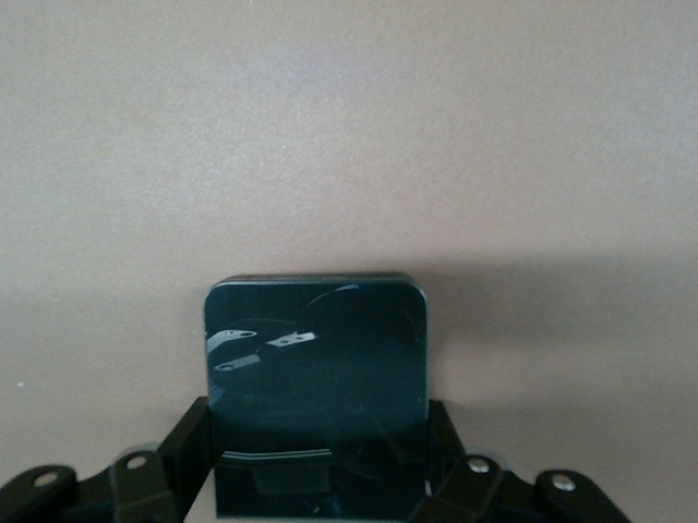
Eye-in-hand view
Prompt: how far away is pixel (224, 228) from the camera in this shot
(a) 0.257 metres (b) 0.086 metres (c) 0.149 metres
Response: (c) 0.149 metres

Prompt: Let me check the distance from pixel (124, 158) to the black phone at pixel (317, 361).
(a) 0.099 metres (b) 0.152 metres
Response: (a) 0.099 metres

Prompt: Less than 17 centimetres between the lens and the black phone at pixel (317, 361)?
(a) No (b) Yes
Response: (b) Yes

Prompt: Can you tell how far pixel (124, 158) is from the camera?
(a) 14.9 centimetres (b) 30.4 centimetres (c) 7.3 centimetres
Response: (a) 14.9 centimetres

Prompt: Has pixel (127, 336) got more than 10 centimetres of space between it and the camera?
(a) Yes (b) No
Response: (a) Yes

